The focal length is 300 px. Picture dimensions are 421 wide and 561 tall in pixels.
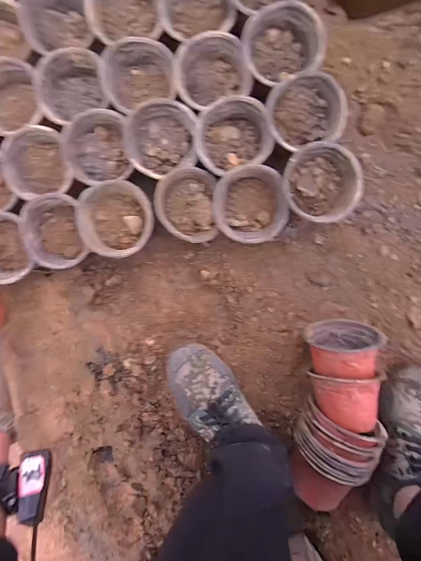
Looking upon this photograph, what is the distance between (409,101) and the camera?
1.389 ft

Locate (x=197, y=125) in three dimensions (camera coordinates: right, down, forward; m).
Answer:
(-0.017, -0.199, 0.380)

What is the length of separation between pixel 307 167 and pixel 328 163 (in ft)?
0.097

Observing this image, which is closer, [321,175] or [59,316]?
[321,175]

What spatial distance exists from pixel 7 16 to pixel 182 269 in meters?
0.426

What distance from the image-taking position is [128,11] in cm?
41.0

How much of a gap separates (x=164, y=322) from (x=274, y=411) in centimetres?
21.8

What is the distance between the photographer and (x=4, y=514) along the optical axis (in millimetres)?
304

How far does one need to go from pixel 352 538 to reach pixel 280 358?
28.8cm

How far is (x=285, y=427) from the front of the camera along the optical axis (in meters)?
0.448

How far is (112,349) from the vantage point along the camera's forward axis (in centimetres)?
48.5

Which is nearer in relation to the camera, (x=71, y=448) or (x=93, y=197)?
(x=93, y=197)

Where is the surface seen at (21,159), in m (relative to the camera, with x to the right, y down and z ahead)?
(-0.268, -0.172, 0.420)

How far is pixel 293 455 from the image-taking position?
0.428m

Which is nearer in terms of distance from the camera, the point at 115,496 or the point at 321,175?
the point at 321,175

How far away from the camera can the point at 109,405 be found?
470 millimetres

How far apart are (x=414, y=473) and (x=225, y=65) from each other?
1.934ft

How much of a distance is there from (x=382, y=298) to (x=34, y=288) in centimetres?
54.2

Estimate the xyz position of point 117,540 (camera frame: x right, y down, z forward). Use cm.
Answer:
(-15.1, 42.4, 48.5)

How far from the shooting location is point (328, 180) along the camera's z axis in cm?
39.8

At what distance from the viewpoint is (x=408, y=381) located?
41.4 centimetres
